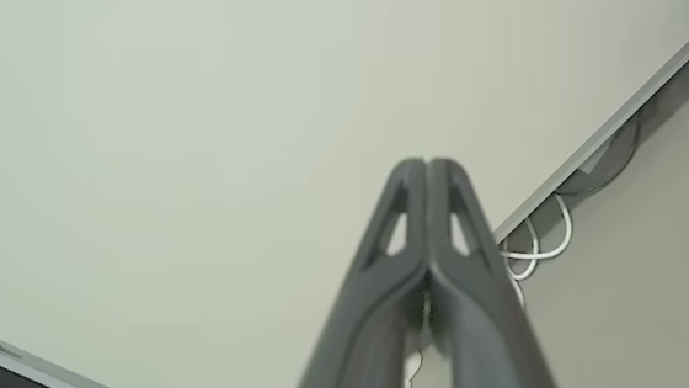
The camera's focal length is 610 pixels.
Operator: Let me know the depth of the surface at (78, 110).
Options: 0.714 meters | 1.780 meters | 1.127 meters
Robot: 0.714 meters
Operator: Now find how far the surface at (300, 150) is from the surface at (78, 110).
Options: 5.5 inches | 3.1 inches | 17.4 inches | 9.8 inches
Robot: 9.8 inches
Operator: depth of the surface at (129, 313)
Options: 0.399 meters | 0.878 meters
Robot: 0.878 meters
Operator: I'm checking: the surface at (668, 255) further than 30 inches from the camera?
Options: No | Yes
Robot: No
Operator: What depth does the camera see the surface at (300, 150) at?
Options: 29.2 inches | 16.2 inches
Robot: 29.2 inches
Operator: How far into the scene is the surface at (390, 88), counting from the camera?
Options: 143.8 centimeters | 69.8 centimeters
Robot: 69.8 centimeters
